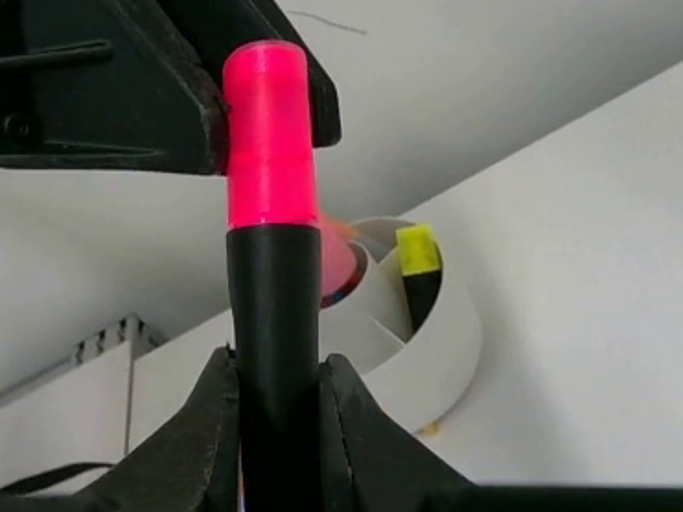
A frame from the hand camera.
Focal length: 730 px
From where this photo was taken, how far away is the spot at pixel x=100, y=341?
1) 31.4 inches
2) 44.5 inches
1

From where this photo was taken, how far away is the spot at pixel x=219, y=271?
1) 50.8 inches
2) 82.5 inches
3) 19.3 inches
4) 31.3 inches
4

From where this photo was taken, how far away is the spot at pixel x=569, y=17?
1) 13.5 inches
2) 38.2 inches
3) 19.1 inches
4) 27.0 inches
4

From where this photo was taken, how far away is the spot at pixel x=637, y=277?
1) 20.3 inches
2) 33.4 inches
1

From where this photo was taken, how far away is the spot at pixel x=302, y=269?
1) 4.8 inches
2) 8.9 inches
1

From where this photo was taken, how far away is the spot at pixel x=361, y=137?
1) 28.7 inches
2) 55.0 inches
1

